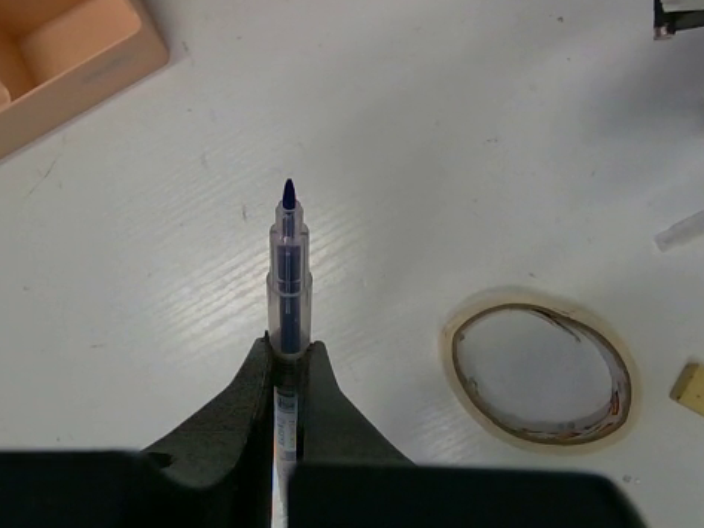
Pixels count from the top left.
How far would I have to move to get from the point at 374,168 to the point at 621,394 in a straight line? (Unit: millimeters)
179
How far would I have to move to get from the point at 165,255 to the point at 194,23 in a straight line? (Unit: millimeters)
140
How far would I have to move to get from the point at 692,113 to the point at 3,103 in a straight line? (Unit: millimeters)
383
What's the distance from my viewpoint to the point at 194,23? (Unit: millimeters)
345
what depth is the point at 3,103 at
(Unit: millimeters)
323
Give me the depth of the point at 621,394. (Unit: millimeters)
310
